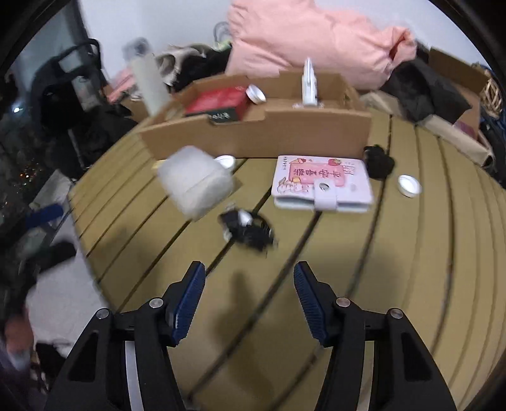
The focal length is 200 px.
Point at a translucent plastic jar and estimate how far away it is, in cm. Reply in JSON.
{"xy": [196, 183], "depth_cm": 17.9}
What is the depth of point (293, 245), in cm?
16.8
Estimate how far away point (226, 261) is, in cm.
17.0
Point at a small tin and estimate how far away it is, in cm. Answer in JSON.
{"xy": [256, 94], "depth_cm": 32.0}
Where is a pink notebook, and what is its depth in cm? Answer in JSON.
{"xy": [323, 183], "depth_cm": 17.7}
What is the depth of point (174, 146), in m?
0.246
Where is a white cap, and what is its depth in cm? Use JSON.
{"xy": [410, 186], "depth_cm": 16.7}
